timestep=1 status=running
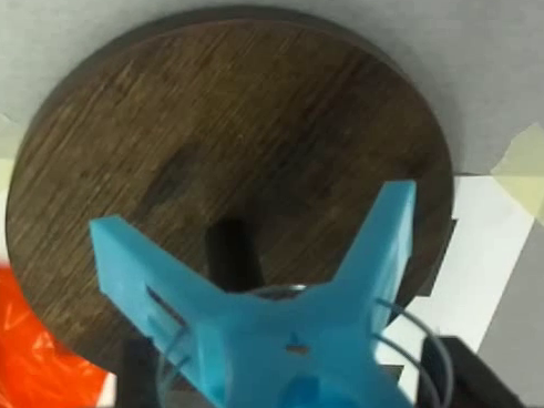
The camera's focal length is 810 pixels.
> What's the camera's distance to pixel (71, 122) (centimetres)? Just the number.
28.4
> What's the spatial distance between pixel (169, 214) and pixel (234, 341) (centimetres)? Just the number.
15.1
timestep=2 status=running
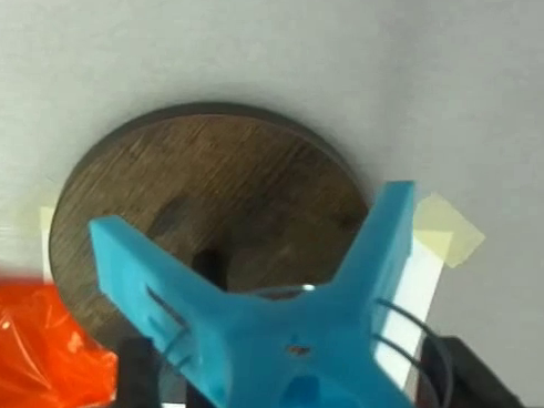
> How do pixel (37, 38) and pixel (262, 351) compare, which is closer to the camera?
pixel (262, 351)
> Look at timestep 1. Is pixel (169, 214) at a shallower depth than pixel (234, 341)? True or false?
false
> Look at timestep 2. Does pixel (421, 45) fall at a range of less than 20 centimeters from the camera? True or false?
false
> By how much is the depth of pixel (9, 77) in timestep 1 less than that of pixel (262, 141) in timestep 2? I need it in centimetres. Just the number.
11.8
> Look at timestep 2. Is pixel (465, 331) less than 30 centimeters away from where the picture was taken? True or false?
false
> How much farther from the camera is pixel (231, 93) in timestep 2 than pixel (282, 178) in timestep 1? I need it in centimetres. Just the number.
8.7
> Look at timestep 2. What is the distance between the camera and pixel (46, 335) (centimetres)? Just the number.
45.4
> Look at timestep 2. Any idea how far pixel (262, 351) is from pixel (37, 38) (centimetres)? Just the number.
25.7
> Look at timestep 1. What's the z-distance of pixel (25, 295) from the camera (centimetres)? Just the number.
31.8
